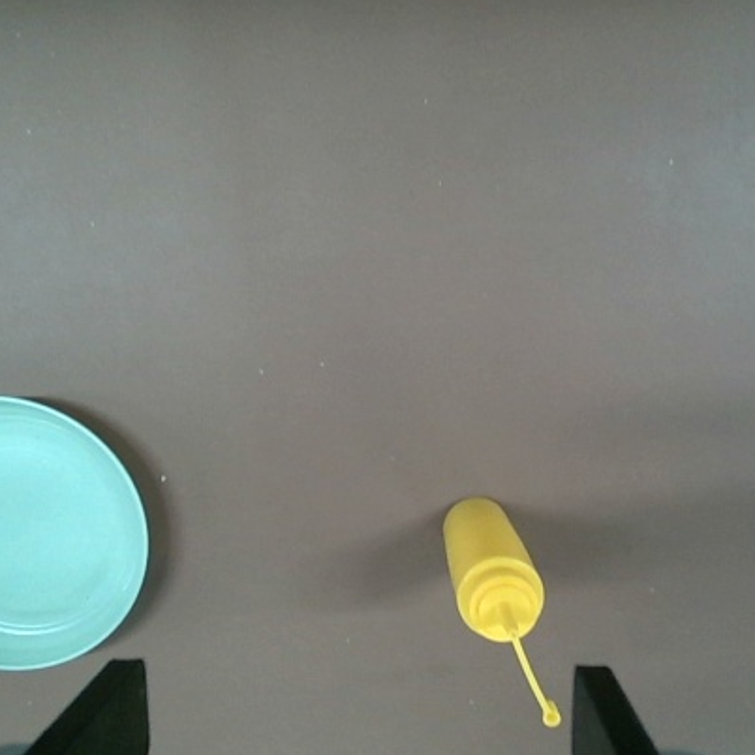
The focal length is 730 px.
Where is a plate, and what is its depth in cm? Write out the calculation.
Position in the image: (2, 521)
Edge pixels: (2, 397), (2, 667)
Span in the image = 667 - 397 = 270 px
Physical span: about 19.7 cm
Distance = focal length * physical span / span in the image = 730 * 19.7 / 270 = 53.3 cm
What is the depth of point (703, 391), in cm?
52.2
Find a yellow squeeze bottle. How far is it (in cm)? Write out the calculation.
Position in the image: (494, 577)
Edge pixels: (467, 622), (542, 605)
Span in the image = sqrt((542 - 467)^2 + (622 - 605)^2) = 77 px
Physical span: about 4.2 cm
Distance = focal length * physical span / span in the image = 730 * 4.2 / 77 = 39.8 cm
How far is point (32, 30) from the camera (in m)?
0.47
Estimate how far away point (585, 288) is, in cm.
50.9
